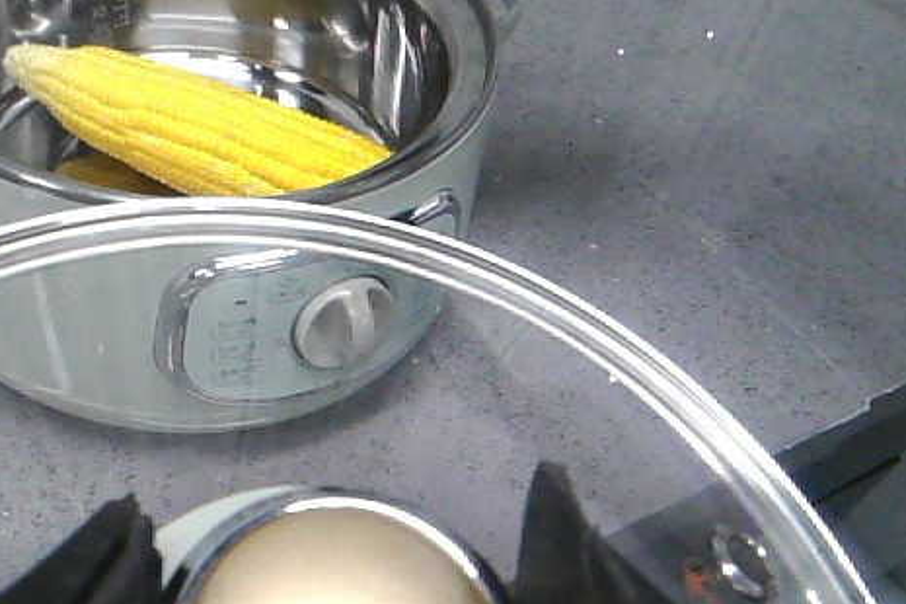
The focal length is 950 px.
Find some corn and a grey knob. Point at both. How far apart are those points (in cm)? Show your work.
Corn: at (209, 139), depth: about 39.4 cm
Grey knob: at (343, 324), depth: about 34.3 cm
Offset in the image plane: about 9.6 cm
Depth offset = 39.4 - 34.3 = 5.1 cm
Distance = sqrt(offset in the image plane^2 + depth offset^2) = sqrt(9.6^2 + 5.1^2) = 10.9 cm
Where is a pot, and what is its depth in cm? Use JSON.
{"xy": [369, 32], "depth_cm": 45.0}
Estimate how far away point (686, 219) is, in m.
0.539
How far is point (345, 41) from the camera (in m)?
0.464
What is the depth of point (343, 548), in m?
0.105
